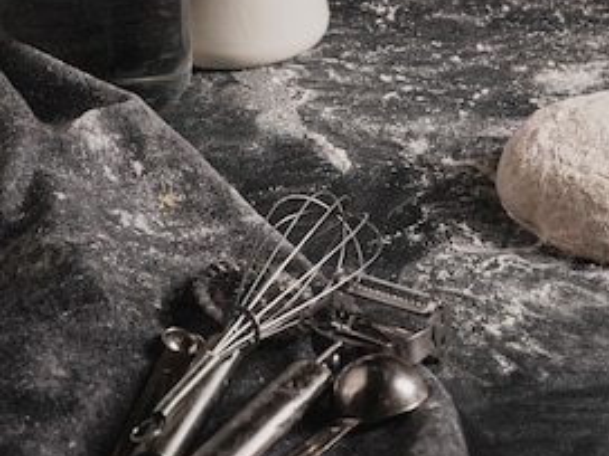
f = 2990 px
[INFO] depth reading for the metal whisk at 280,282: 1.4 m
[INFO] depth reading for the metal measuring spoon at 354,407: 1.4 m
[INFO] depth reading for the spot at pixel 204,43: 1.7 m
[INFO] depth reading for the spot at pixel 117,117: 1.6 m
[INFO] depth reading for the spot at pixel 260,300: 1.4 m
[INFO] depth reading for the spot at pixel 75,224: 1.5 m
